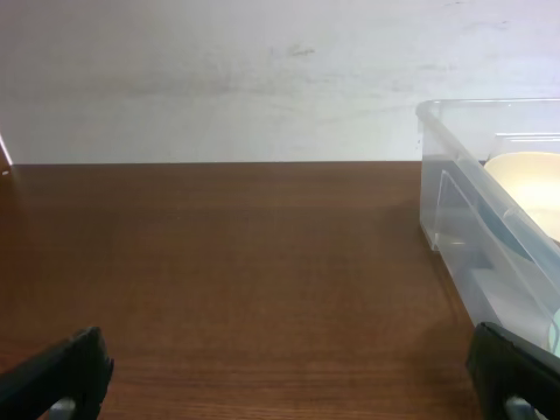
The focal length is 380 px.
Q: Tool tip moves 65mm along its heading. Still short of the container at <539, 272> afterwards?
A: yes
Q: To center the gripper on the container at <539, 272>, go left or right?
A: right
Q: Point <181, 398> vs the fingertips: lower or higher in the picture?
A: lower
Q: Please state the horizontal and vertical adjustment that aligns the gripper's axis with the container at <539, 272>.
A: right by 127mm, down by 41mm
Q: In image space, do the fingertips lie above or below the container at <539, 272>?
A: below
